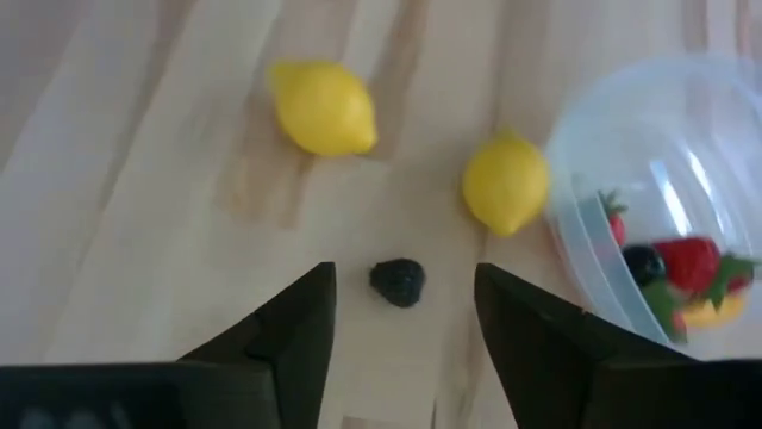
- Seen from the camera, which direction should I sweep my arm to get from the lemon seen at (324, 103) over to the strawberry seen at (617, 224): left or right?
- right
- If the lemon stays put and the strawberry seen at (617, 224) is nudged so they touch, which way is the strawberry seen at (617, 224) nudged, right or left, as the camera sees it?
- left
